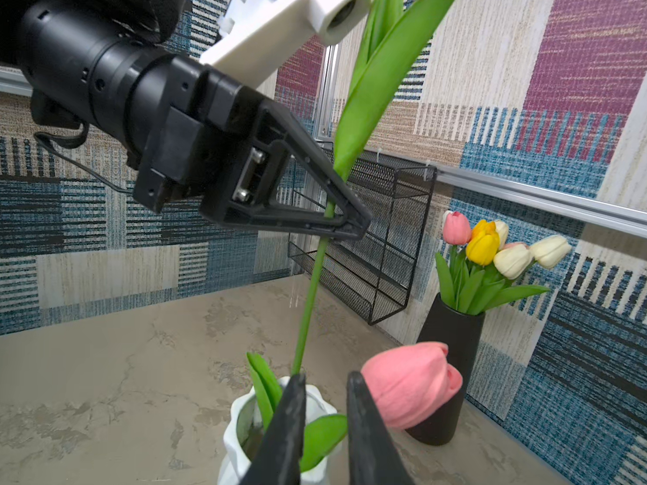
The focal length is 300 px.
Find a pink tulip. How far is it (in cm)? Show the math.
Location: (457, 225)
Endpoints: (457, 212), (457, 244)
Size in pixels = 244 − 212 = 32 px
True size ≈ 4.3 cm
Depth = focal length × true size / size in pixels = 300 × 4.3 / 32 = 40.3 cm
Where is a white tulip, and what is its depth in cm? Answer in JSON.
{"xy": [550, 249], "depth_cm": 36.0}
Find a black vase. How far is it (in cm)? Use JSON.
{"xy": [451, 327], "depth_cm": 41.9}
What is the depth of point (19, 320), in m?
0.575
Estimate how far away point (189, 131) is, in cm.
12.5
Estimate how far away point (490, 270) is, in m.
0.394
